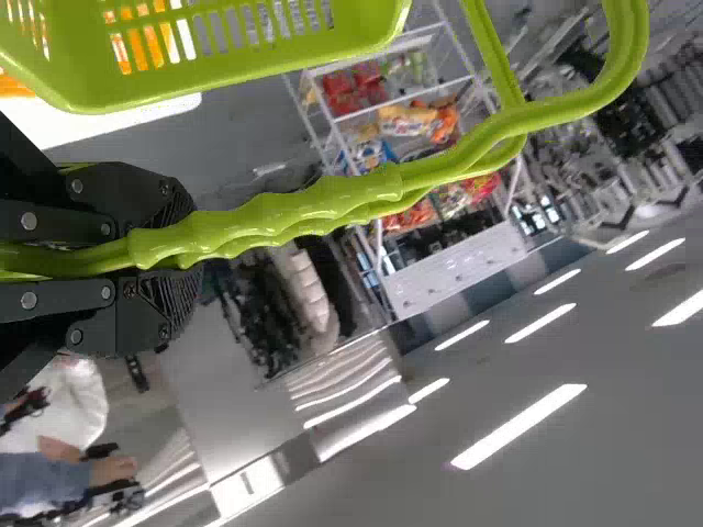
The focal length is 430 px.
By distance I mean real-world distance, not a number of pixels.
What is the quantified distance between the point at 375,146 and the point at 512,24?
1.957 m

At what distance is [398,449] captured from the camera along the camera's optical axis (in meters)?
4.159

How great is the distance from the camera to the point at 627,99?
374.2cm

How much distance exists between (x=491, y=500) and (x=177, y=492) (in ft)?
8.280

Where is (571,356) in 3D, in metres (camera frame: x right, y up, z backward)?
(2.234, -0.982, -4.332)

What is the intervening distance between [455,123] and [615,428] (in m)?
2.195

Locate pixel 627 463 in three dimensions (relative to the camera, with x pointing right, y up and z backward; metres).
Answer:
(1.494, -1.105, -2.302)

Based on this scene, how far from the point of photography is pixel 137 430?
11.564 feet

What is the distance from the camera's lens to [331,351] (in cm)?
363.7

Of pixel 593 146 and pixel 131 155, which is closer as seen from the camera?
pixel 131 155

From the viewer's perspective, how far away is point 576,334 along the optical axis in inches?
196.09

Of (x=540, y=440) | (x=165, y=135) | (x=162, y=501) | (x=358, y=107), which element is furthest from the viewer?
(x=162, y=501)

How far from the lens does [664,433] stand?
242.2 cm

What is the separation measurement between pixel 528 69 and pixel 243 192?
2.659 metres

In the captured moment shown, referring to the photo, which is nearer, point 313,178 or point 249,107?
point 249,107

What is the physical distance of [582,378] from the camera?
369.6 centimetres

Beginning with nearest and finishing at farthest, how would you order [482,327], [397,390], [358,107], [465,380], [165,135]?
1. [358,107]
2. [165,135]
3. [397,390]
4. [465,380]
5. [482,327]

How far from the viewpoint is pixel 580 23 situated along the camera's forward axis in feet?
11.011

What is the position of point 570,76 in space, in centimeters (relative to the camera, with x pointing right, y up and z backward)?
(201.5, 168.0, -391.7)

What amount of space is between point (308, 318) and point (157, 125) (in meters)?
1.871

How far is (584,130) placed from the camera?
332.6 cm

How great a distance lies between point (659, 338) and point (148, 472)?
4.471 m
